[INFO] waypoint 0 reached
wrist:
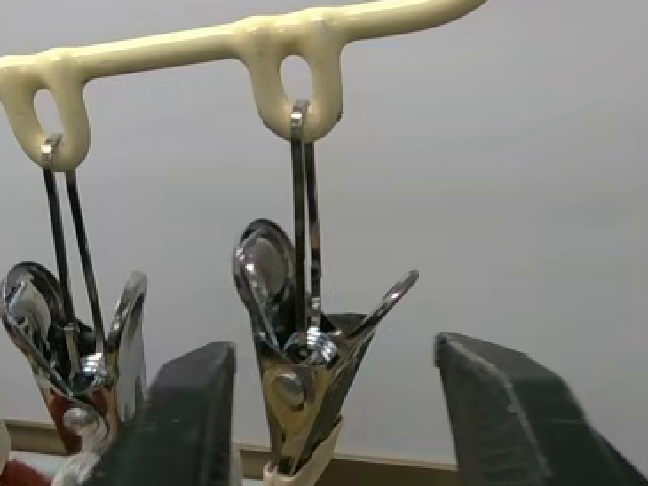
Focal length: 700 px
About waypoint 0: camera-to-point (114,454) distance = 7 centimeters
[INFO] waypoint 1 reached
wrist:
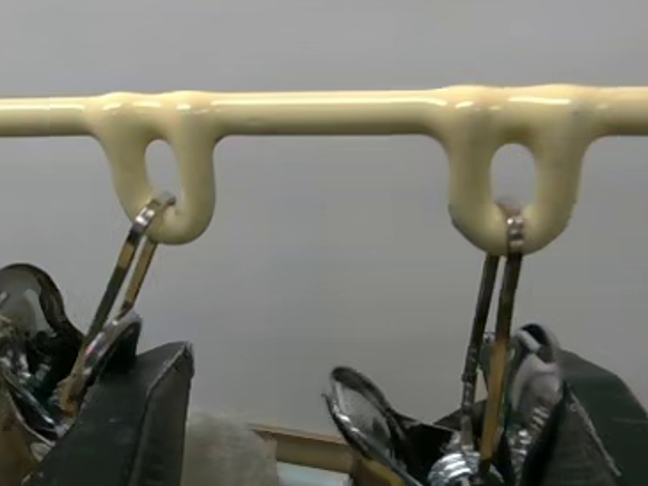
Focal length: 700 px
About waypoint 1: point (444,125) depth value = 9 centimeters
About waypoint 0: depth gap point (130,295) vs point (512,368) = 7 centimeters
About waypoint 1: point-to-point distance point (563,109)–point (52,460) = 7 centimeters
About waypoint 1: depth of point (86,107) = 9 centimeters
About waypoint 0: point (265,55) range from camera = 13 centimeters
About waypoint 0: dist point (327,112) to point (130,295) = 6 centimeters
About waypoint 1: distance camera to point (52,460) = 7 centimeters
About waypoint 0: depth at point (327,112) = 14 centimeters
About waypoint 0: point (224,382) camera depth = 9 centimeters
